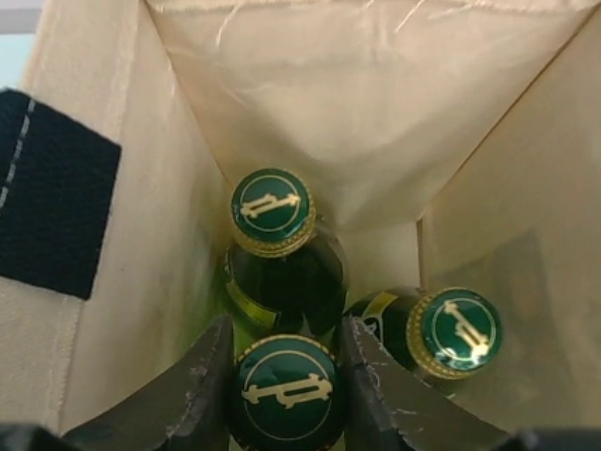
Input: Can you tell how far the surface at (120, 305) is from the camera, in meters? Leave out the unit.
Output: 0.141
Input: How far back from the lens is the surface at (556, 54), in meters? Leave out the unit.
Output: 0.165
Input: hey which is further back, the surface at (582, 131) or the surface at (361, 356)
Output: surface at (582, 131)
